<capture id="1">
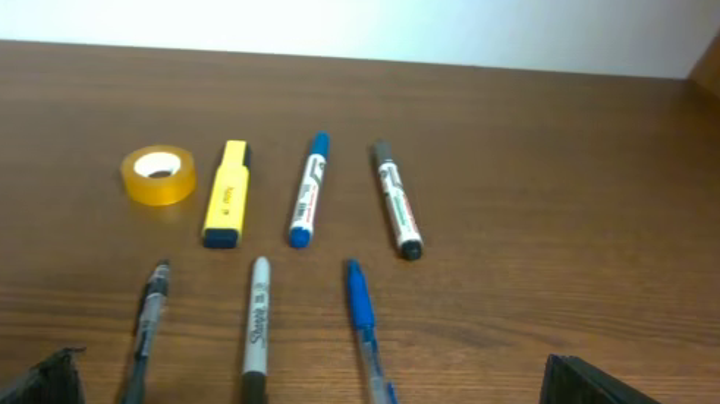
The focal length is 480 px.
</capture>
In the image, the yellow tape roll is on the left.
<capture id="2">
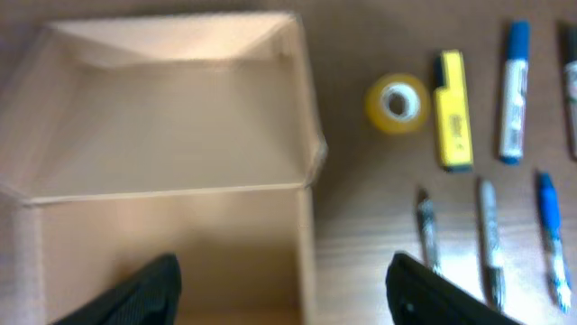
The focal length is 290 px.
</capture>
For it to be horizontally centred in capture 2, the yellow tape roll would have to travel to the left.
